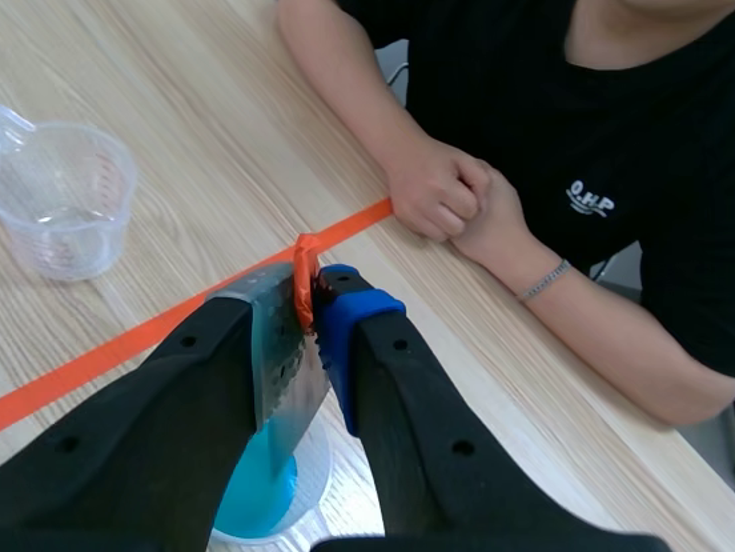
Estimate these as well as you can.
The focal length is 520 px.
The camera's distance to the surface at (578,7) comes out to 49.4 centimetres.
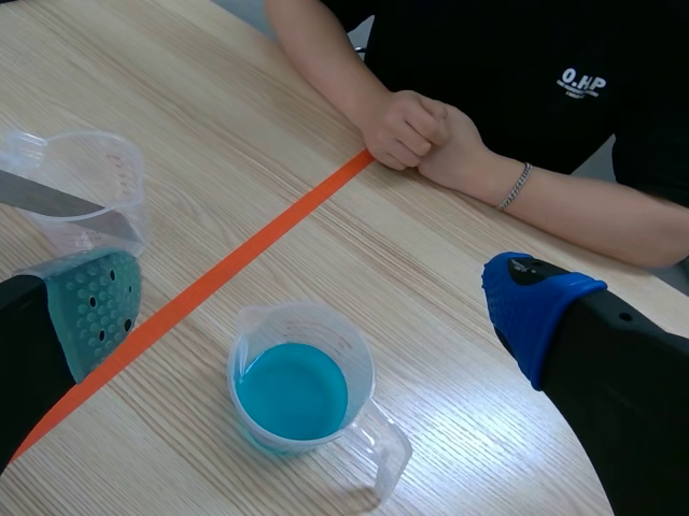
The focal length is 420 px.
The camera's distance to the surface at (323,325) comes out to 30.2 centimetres.
